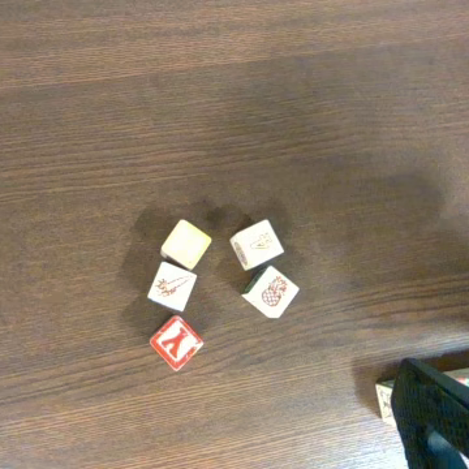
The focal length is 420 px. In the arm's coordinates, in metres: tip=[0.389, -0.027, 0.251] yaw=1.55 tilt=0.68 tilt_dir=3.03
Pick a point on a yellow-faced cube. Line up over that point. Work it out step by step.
Yellow-faced cube: at (185, 245)
Where the gripper would land: (165, 346)
Offset right in the image ≈ 0.014 m
Offset up in the image ≈ 0.078 m
Image right, in the arm's axes = (cos(yaw), sin(yaw)) = (cos(1.55), sin(1.55)) = (0.021, 1.000)
Image up, in the arm's axes = (-sin(yaw), cos(yaw)) = (-1.000, 0.021)
Move = offset right × image right + offset up × image up = 0.014 × (0.021, 1.000) + 0.078 × (-1.000, 0.021) = (-0.078, 0.016) m
New position = tip + move = (0.389, -0.027) + (-0.078, 0.016) = (0.311, -0.011) m
Length of the move = √((-0.078)² + 0.016²) = 0.080 m
Lined up before moving (within 0.02 m)? 0.080 ≥ 0.02, so no
